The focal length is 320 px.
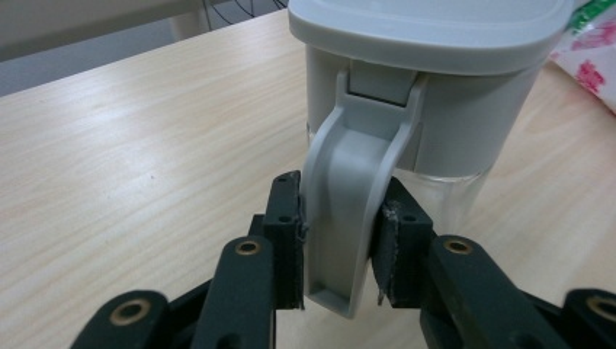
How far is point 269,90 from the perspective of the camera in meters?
0.279

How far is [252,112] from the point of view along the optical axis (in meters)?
0.255

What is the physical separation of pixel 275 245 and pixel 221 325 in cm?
2.7

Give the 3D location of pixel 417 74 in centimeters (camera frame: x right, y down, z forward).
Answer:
(2.6, -2.4, 7.6)

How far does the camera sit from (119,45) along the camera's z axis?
188.0cm

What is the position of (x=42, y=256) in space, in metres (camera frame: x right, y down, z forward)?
(-0.142, 0.044, 0.167)

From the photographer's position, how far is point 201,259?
0.162 meters

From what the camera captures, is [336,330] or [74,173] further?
[74,173]

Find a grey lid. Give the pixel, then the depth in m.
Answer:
[427, 28], 0.070 m

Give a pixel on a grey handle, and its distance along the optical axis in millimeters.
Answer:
(356, 211), 83 millimeters

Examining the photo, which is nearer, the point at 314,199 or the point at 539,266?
the point at 314,199

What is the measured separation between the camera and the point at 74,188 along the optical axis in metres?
0.202

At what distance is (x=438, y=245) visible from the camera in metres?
0.071

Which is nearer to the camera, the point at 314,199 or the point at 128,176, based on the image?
the point at 314,199

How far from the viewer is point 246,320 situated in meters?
0.051

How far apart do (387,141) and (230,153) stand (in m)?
0.156

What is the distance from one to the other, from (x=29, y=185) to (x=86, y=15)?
143.3 centimetres

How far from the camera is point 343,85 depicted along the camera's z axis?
0.082 meters

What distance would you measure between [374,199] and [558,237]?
0.143 m
